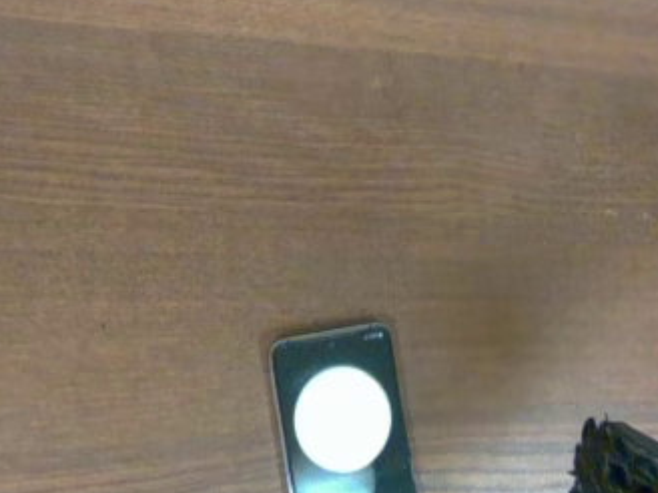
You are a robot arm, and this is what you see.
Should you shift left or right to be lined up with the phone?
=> right
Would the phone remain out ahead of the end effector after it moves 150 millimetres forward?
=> yep
